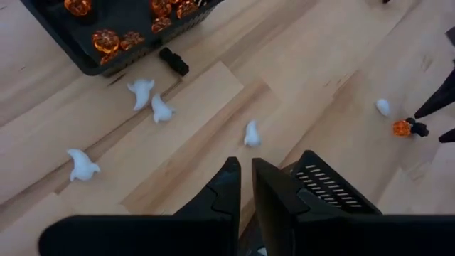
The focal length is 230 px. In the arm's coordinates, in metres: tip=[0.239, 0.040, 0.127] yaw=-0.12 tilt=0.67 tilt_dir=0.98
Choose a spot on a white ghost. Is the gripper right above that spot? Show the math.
White ghost: pixel (86, 167)
Where the gripper would land: (194, 178)
Offset right in the picture ≈ -0.096 m
Offset up in the picture ≈ 0.008 m
Picture right, in the arm's axes = (cos(yaw), sin(yaw)) = (cos(-0.12), sin(-0.12)) = (0.993, -0.120)
Picture up, in the arm's axes = (-sin(yaw), cos(yaw)) = (0.120, 0.993)
Move = offset right × picture right + offset up × picture up = -0.096 × (0.993, -0.120) + 0.008 × (0.120, 0.993) = (-0.094, 0.019) m
Target = tip + move = (0.239, 0.040) + (-0.094, 0.019) = (0.145, 0.059) m
Length of the move = √((-0.094)² + 0.019²) = 0.096 m
Lined up (within 0.02 m)? 0.096 ≥ 0.02, so no
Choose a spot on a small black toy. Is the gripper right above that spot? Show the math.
Small black toy: pixel (168, 56)
Where the gripper would land: (194, 178)
Offset right in the picture ≈ -0.035 m
Offset up in the picture ≈ 0.123 m
Picture right, in the arm's axes = (cos(yaw), sin(yaw)) = (cos(-0.12), sin(-0.12)) = (0.993, -0.120)
Picture up, in the arm's axes = (-sin(yaw), cos(yaw)) = (0.120, 0.993)
Move = offset right × picture right + offset up × picture up = -0.035 × (0.993, -0.120) + 0.123 × (0.120, 0.993) = (-0.020, 0.126) m
Target = tip + move = (0.239, 0.040) + (-0.020, 0.126) = (0.219, 0.166) m
Length of the move = √((-0.020)² + 0.126²) = 0.128 m
Lined up (within 0.02 m)? 0.128 ≥ 0.02, so no
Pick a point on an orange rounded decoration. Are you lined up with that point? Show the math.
Orange rounded decoration: pixel (104, 38)
Where the gripper would land: (194, 178)
Offset right in the picture ≈ -0.094 m
Offset up in the picture ≈ 0.130 m
Picture right, in the arm's axes = (cos(yaw), sin(yaw)) = (cos(-0.12), sin(-0.12)) = (0.993, -0.120)
Picture up, in the arm's axes = (-sin(yaw), cos(yaw)) = (0.120, 0.993)
Move = offset right × picture right + offset up × picture up = -0.094 × (0.993, -0.120) + 0.130 × (0.120, 0.993) = (-0.078, 0.140) m
Target = tip + move = (0.239, 0.040) + (-0.078, 0.140) = (0.161, 0.180) m
Length of the move = √((-0.078)² + 0.140²) = 0.160 m
Lined up (within 0.02 m)? 0.160 ≥ 0.02, so no
